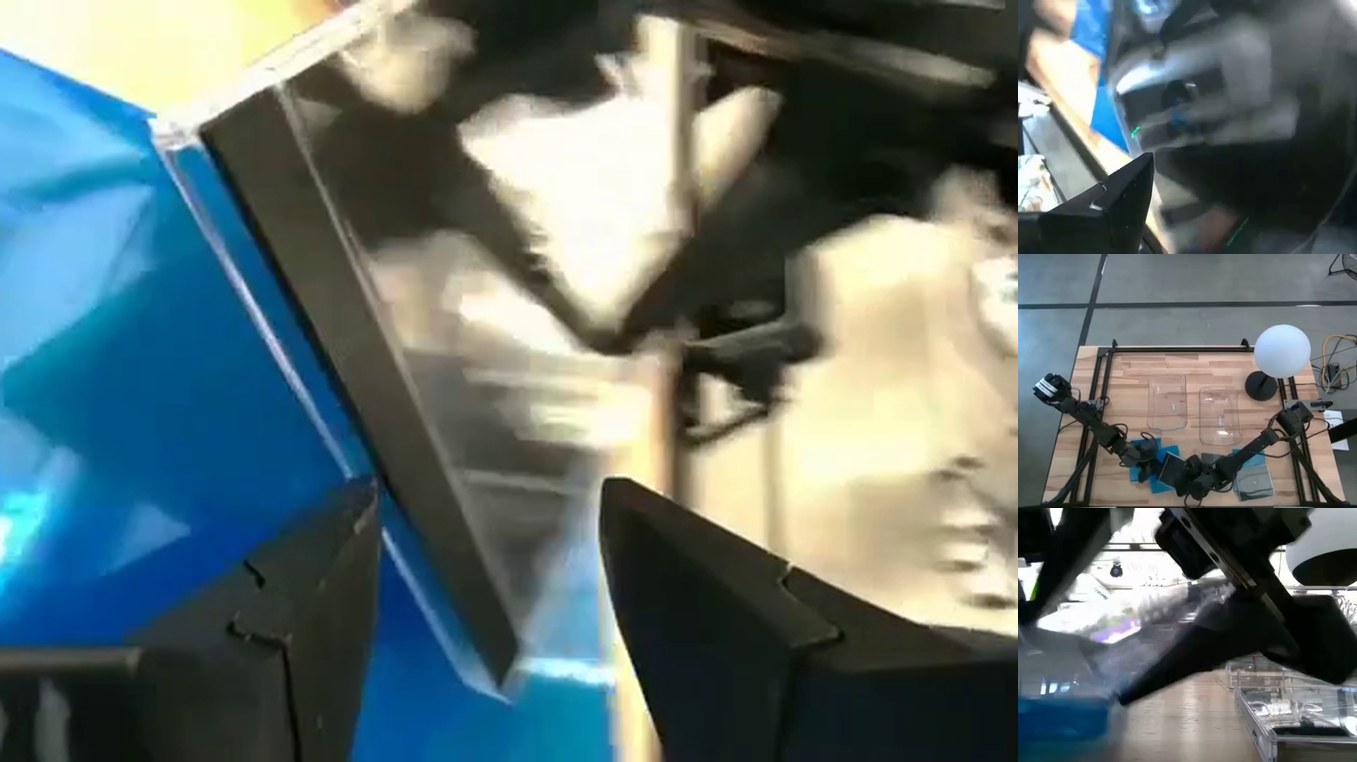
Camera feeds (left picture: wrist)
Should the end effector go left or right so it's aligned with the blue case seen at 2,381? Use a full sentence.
Horizontally, the blue case seen at 2,381 is offset from the gripper to the left.
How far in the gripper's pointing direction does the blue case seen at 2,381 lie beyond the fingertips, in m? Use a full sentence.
Along where the gripper points, the separation between its tips and the blue case seen at 2,381 is 0.025 meters.
